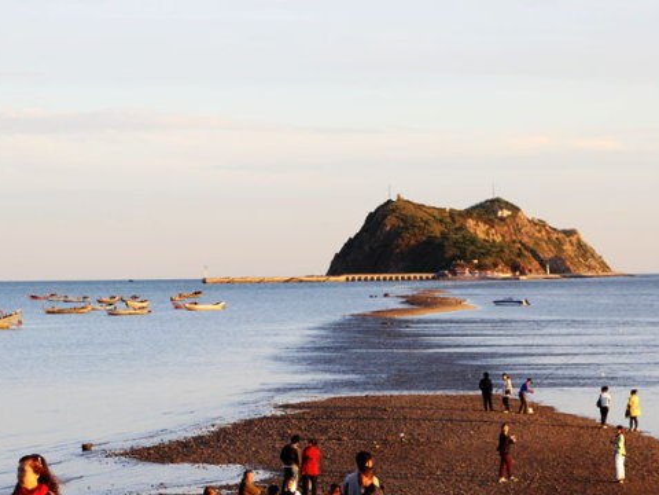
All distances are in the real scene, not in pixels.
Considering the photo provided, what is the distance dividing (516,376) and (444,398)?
399 inches

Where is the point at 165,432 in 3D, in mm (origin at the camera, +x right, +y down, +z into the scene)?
(-5236, 5897, 37386)

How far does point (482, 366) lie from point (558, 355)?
9270mm

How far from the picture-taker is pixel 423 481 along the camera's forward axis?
25.8 m

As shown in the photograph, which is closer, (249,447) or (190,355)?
(249,447)

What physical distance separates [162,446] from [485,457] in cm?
973

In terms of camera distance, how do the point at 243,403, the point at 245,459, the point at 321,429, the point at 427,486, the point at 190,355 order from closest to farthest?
the point at 427,486
the point at 245,459
the point at 321,429
the point at 243,403
the point at 190,355

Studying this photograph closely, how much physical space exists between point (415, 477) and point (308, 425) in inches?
411

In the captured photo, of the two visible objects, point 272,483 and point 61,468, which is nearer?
point 272,483

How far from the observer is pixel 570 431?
34.0 m

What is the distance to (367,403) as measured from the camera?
138ft

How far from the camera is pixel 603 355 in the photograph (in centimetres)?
6571

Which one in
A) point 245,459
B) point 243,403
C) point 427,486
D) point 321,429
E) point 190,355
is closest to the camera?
point 427,486

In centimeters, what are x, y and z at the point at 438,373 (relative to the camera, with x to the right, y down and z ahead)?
(513, 591, 5502)

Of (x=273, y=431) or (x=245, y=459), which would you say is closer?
(x=245, y=459)

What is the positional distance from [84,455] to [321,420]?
8.38 meters

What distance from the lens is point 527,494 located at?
24.1 meters

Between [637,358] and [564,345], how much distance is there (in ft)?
35.8

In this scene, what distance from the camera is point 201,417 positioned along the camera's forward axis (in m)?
41.4

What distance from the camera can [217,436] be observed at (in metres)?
35.0

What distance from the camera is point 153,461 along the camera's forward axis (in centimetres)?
3065

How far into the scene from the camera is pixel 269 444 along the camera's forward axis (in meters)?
32.4

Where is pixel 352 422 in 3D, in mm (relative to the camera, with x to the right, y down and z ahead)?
(708, 5478, 36627)
